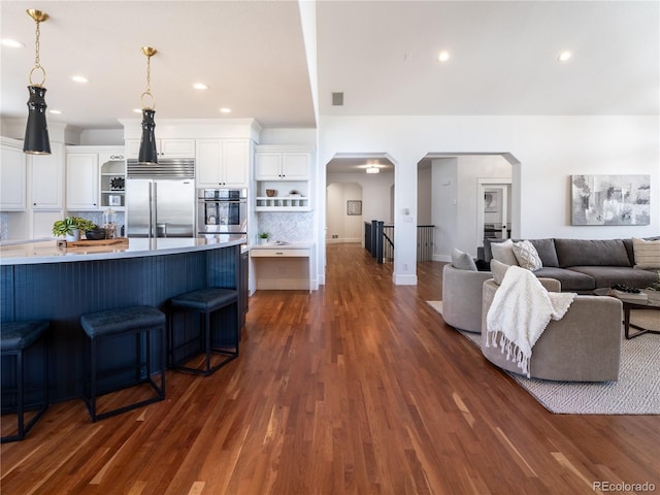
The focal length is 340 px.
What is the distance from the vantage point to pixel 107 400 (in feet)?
7.65

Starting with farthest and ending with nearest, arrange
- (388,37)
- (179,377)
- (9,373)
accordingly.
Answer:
(388,37)
(179,377)
(9,373)

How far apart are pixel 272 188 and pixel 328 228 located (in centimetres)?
957

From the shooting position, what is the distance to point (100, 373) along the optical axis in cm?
239

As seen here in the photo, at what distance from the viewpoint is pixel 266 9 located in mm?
2512

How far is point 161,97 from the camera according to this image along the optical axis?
4.32 m

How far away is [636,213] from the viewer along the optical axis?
6.32 m

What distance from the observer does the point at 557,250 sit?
534cm

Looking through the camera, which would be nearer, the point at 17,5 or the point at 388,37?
the point at 17,5

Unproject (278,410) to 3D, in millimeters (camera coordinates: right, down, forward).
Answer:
(-331, 1059, 2223)

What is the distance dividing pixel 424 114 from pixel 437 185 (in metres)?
3.82

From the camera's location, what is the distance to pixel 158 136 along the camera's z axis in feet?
17.5

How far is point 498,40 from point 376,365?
451 centimetres

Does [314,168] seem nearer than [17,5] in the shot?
No

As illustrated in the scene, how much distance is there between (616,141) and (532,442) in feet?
22.3

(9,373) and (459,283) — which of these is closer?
(9,373)

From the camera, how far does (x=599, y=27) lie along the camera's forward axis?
4.40m

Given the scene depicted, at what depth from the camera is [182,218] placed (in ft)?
17.6

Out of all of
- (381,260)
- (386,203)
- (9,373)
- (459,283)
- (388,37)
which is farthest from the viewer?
(386,203)

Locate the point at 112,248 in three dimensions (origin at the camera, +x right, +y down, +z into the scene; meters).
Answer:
(-1.61, 0.00, 2.54)

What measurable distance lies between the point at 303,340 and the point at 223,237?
250cm

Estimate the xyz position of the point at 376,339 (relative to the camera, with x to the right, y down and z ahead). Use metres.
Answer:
(0.49, 0.96, 3.55)

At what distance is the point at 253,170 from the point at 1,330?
4.10 metres
